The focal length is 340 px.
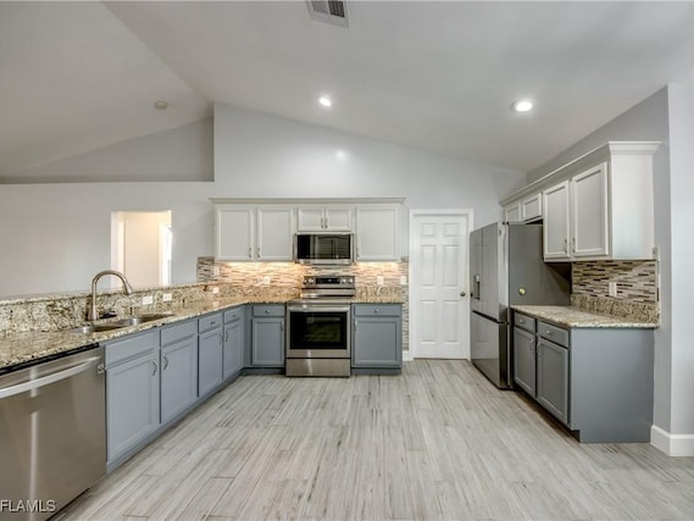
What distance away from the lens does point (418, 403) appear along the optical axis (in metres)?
3.25

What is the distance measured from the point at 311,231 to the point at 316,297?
34.8 inches

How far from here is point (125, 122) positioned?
4.97 meters

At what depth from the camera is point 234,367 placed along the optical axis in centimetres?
387

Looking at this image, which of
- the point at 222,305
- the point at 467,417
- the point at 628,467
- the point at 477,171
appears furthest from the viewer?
the point at 477,171

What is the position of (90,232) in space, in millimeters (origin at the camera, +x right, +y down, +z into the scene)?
(-3726, -412, 5082)

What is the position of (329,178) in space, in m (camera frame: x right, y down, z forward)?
(-0.23, -1.17, 4.80)

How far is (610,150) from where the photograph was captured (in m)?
2.43

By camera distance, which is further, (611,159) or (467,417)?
(467,417)

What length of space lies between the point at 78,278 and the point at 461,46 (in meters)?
5.75

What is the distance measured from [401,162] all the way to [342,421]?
343cm

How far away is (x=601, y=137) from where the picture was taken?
2.96 metres

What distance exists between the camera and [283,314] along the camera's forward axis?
13.6 ft

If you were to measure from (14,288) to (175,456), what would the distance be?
15.4ft

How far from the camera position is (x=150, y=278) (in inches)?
271

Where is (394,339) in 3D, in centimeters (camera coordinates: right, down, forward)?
(59, 96, 405)

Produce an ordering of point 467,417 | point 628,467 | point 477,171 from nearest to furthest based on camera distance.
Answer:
point 628,467 → point 467,417 → point 477,171

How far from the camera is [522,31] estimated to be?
2.16 metres

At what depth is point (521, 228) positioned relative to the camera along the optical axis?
3.47 m

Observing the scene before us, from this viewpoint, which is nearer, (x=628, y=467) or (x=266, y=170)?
(x=628, y=467)

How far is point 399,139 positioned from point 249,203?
218cm

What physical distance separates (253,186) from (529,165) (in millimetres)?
3777
